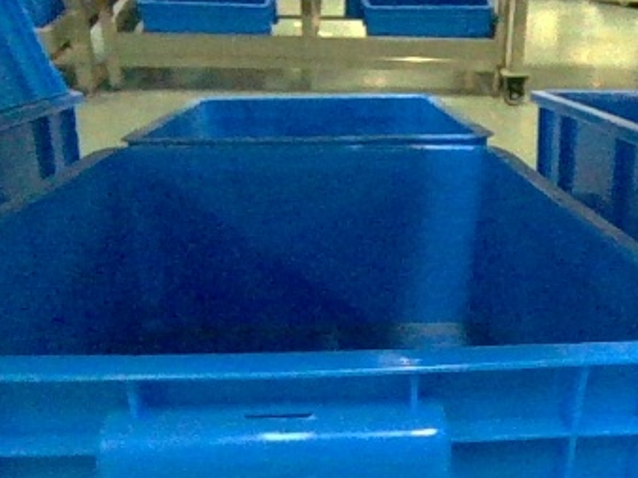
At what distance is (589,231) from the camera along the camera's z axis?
39.0cm

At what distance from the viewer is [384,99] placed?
104.4 centimetres

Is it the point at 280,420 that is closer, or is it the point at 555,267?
the point at 280,420

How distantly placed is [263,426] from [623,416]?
118mm

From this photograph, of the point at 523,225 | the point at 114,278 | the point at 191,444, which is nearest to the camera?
the point at 191,444

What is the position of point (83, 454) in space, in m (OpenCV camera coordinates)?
(-0.072, 0.066, 0.237)

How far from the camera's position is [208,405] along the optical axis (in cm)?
23.6

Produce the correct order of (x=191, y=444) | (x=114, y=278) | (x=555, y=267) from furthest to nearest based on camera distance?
(x=114, y=278), (x=555, y=267), (x=191, y=444)

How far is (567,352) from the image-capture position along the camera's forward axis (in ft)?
0.760

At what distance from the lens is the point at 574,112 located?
0.904 meters

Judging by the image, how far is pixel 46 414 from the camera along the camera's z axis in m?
0.239

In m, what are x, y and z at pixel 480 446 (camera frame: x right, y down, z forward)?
(0.053, 0.068, 0.241)

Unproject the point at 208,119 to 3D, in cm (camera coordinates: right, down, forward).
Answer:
(-14.3, -15.5, 105.8)

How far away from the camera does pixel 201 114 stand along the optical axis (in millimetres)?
1023

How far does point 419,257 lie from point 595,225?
28.2 cm

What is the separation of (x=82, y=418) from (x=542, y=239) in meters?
0.318

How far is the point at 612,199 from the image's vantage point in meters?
0.794

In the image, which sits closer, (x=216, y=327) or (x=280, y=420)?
(x=280, y=420)

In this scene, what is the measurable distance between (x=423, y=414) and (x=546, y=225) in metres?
0.261

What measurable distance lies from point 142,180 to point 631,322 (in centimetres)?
43.8

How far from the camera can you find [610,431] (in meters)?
0.235

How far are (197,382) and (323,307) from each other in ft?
1.470

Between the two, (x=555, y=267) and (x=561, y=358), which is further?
(x=555, y=267)
